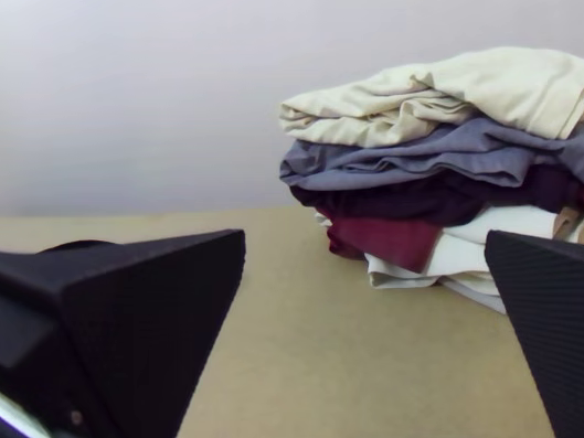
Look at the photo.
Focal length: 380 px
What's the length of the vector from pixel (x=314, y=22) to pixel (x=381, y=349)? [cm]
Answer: 49
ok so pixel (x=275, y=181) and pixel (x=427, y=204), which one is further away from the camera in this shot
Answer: pixel (x=275, y=181)
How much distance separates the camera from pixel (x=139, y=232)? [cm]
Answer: 58
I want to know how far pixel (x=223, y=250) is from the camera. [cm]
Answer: 10
